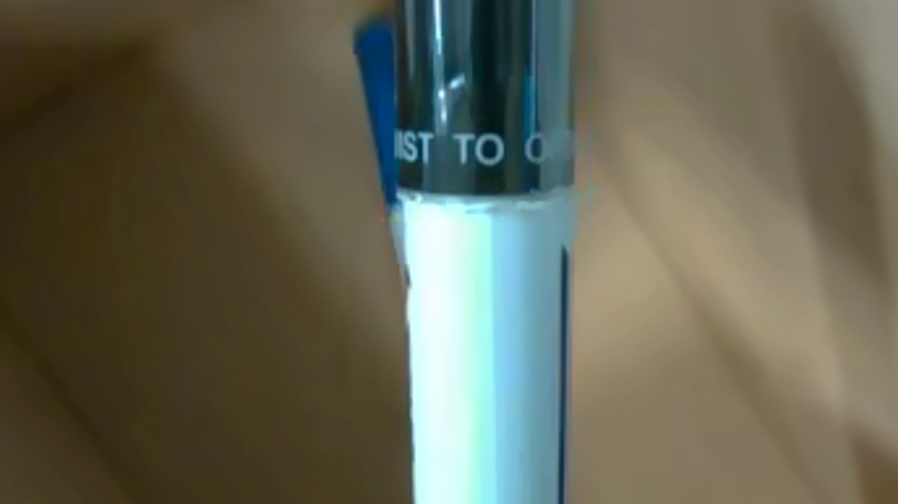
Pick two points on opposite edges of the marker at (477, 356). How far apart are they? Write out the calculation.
Real size ≈ 1.4 cm
Edge pixels: (411, 356), (565, 356)
Apparent size = 565 - 411 = 154 px
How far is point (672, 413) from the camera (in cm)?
20.0
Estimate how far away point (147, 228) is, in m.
0.184
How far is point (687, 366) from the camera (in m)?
0.201
